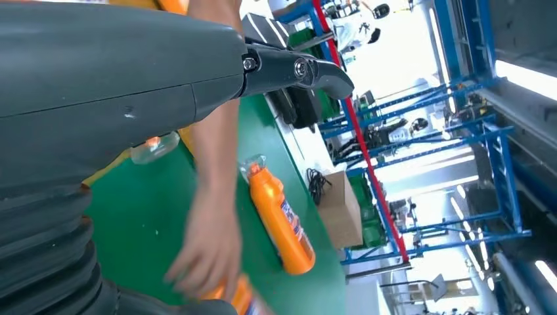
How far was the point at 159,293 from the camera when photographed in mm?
378
